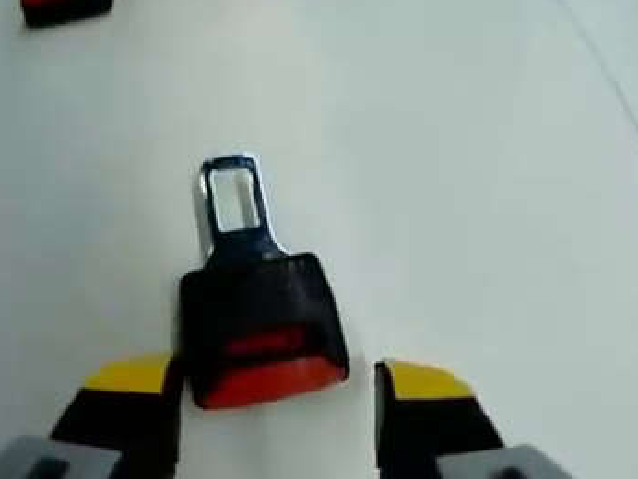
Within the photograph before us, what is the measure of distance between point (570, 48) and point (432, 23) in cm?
16.5

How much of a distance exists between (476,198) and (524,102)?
3.66 inches

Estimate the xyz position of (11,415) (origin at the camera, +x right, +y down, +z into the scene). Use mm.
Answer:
(-114, 75, 106)

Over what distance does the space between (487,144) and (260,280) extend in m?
0.148

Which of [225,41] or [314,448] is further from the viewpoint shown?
[225,41]

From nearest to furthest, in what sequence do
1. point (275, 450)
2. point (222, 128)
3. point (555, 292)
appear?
point (275, 450) < point (222, 128) < point (555, 292)

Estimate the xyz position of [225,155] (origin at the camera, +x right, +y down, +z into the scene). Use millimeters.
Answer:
(-38, -34, 154)

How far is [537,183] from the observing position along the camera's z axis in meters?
0.201

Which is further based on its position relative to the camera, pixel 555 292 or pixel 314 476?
pixel 555 292

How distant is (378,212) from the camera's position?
16.8 cm

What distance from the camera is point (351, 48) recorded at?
0.192 m

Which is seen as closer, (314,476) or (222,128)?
(314,476)

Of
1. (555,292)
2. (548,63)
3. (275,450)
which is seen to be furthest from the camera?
(548,63)

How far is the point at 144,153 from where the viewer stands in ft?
0.486

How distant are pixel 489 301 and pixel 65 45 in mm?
247

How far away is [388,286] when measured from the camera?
160mm

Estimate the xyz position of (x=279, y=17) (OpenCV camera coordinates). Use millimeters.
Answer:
(-19, -120, 187)

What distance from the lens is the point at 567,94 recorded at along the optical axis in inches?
9.39

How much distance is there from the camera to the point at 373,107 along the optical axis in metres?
0.184

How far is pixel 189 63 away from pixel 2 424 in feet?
0.605

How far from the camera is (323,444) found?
0.137 metres

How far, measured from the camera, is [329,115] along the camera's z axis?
0.176m

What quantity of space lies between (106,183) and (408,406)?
0.447ft
